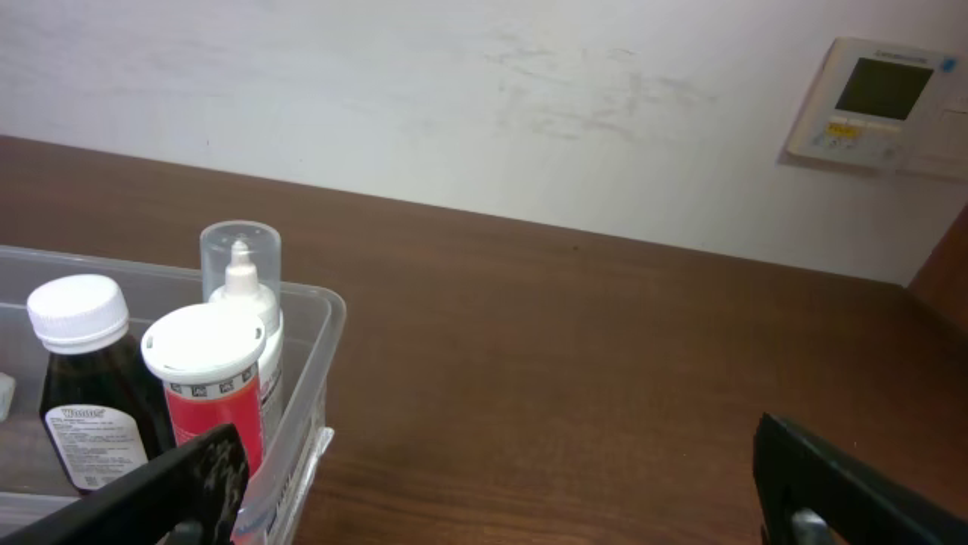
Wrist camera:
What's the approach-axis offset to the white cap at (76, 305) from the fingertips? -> Approximately 9.3 centimeters
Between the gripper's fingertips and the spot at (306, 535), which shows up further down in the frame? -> The spot at (306, 535)
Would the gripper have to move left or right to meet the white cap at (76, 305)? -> Left
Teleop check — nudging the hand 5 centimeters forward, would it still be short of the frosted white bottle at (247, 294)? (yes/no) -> Yes
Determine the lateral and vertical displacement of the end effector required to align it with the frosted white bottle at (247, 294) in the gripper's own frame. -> 9.7 centimeters left; 2.2 centimeters down
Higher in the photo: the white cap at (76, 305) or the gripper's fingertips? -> The white cap at (76, 305)
